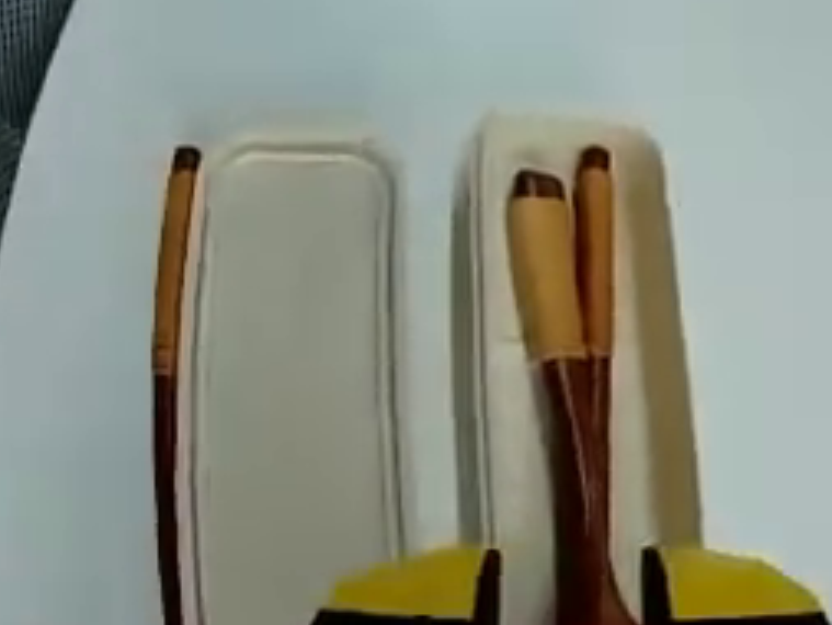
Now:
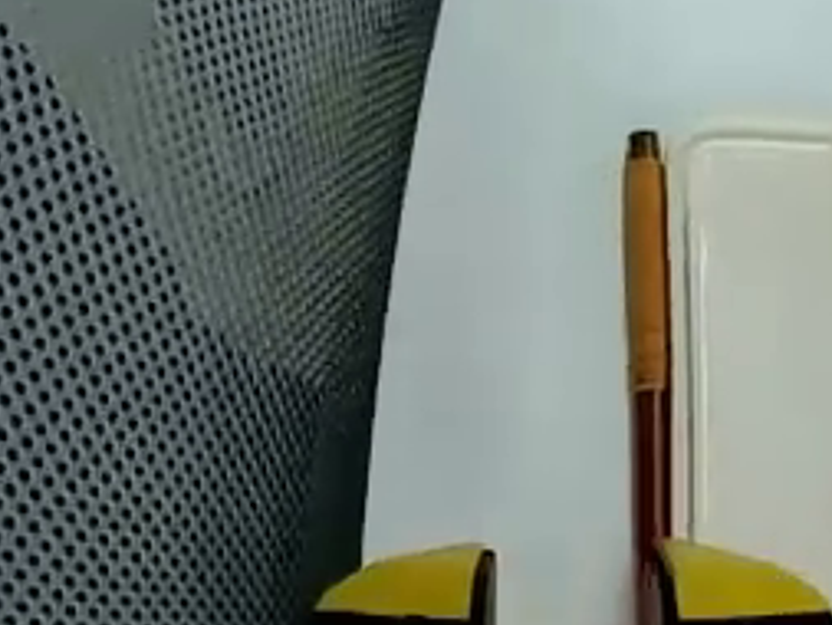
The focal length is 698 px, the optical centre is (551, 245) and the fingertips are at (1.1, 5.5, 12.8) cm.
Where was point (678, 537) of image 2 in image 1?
[183, 508]
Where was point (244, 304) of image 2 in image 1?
out of view
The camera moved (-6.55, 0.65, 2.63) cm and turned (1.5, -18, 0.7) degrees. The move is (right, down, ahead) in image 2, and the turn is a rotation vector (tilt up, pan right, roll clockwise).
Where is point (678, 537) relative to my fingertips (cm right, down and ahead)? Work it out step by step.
Same point in image 1: (183, 508)
Lens distortion: too large to triangulate
Depth ≈ 13.4 cm
Right of the camera ≈ 2.6 cm
Down from the camera ≈ 6.1 cm
From the fingertips = (right, down, depth) − fingertips = (2.6, 6.1, 13.4) − (1.1, 5.5, 12.8) = (1.5, 0.6, 0.6) cm
Between the fingers? maybe
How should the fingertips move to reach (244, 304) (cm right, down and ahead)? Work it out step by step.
Same point in image 1: out of view, so can't triangulate
Depth ≈ 14.4 cm
Right of the camera ≈ -6.8 cm
Down from the camera ≈ 1.3 cm
From the fingertips = (right, down, depth) − fingertips = (-6.8, 1.3, 14.4) − (1.1, 5.5, 12.8) = (-7.9, -4.2, 1.6) cm
Between the fingers? no
